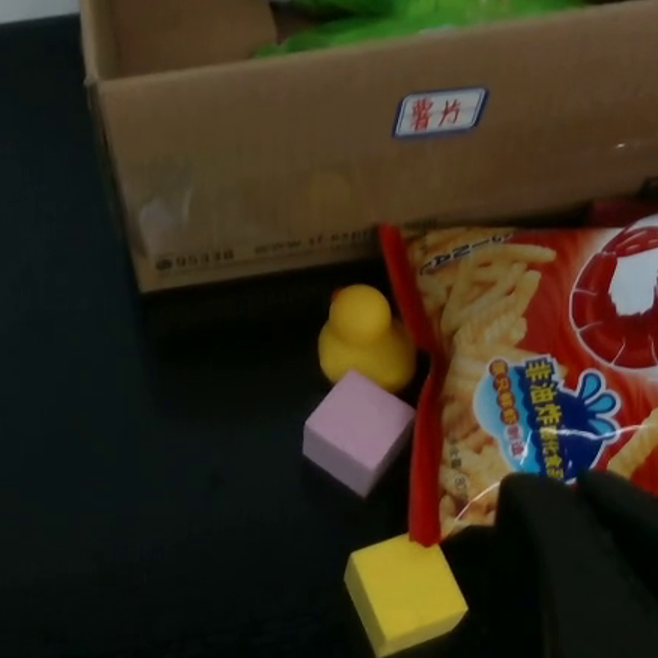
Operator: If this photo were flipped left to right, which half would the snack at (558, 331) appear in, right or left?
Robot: left
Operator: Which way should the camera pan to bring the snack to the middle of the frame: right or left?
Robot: right
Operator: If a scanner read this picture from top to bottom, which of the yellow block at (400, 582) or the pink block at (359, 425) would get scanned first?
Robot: the pink block
